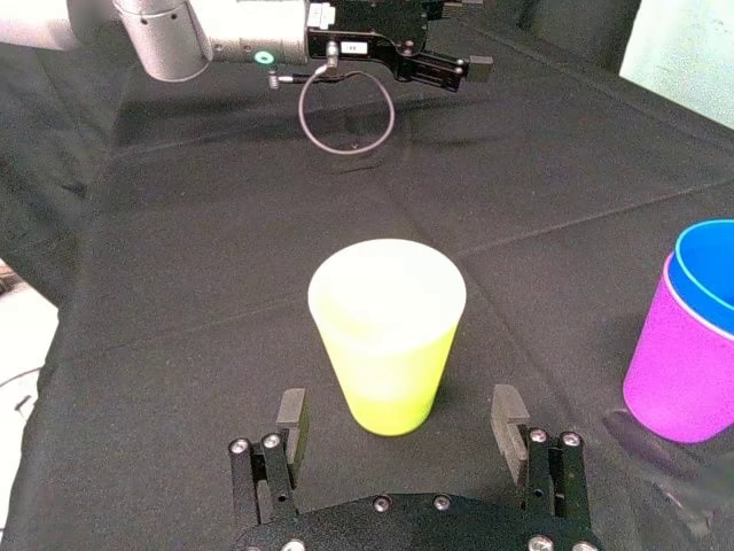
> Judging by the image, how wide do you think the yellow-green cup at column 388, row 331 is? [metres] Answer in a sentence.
The yellow-green cup at column 388, row 331 is roughly 0.058 metres across.
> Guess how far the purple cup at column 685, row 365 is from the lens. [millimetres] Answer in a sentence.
Along the camera's viewing axis, the purple cup at column 685, row 365 is 182 millimetres out.
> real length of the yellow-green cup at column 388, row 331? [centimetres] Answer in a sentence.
The physical length of the yellow-green cup at column 388, row 331 comes to roughly 8.2 centimetres.
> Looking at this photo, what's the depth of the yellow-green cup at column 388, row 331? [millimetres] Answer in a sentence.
The range from the camera to the yellow-green cup at column 388, row 331 is 213 millimetres.
